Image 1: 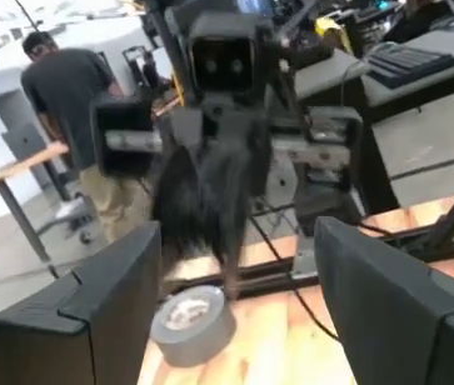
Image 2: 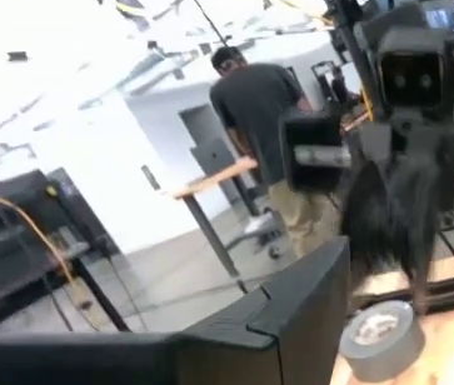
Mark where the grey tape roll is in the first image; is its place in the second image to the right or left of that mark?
Right
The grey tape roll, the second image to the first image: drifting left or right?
Left
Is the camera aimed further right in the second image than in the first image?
No
